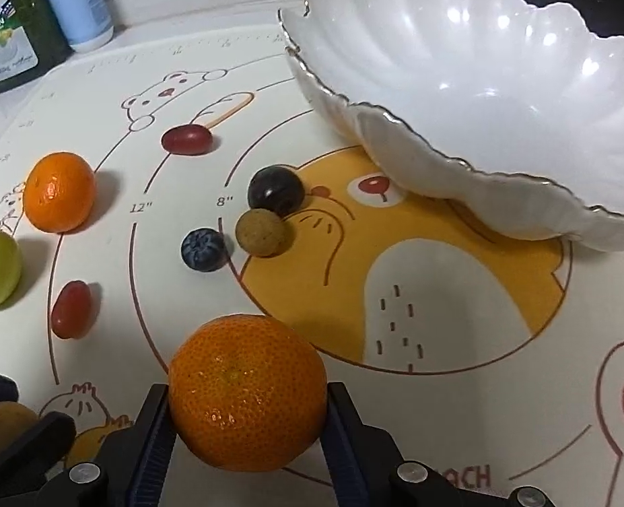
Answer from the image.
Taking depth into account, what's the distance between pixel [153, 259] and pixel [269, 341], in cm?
12.0 cm.
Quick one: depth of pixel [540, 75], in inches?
11.2 in.
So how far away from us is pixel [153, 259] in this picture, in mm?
202 mm.
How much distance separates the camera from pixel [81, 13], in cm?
36.5 cm.
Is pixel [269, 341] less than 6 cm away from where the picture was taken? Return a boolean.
False
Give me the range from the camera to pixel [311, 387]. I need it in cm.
10.3 cm.
